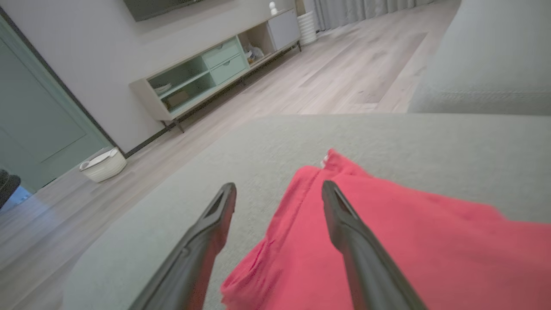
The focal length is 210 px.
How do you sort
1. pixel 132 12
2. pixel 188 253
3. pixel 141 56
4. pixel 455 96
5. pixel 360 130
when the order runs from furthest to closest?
pixel 141 56 > pixel 132 12 > pixel 455 96 > pixel 360 130 > pixel 188 253

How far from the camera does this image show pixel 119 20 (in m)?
1.654

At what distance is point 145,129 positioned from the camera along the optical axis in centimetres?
196.9

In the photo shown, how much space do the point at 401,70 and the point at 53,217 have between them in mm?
2631

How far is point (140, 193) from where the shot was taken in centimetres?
128.0

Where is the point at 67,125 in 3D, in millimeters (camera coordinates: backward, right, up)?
(-1768, -1805, 405)

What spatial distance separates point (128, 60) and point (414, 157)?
89.80 inches

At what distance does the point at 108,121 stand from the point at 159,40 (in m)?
0.849

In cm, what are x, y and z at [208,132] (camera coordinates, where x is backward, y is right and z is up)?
(-163.5, -51.6, 30.4)

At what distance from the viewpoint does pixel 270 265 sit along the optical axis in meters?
0.138

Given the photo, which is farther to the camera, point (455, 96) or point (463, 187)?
point (455, 96)

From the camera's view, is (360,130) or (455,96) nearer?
(360,130)

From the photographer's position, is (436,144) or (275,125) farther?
(275,125)

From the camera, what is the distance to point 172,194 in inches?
13.59

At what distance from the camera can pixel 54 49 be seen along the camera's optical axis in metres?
1.441

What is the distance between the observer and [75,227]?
1.263 m

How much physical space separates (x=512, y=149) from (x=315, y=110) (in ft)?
3.744

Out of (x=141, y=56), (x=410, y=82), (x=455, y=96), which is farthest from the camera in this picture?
(x=141, y=56)

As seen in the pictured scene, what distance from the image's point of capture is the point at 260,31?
2.345m

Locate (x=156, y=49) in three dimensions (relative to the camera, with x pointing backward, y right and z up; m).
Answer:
(-1.878, -1.077, 1.109)

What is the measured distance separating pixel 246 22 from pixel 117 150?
6.463 feet

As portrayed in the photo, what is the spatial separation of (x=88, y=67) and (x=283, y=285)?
7.443ft

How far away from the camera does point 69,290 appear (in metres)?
0.269
